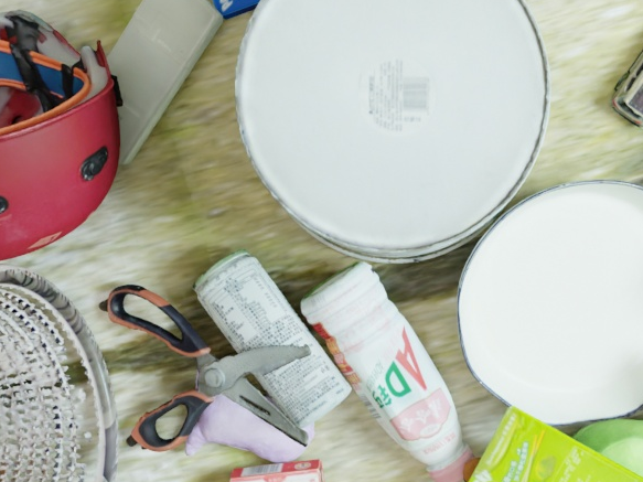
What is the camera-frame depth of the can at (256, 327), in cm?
82.0
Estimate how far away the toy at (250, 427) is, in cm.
85.5
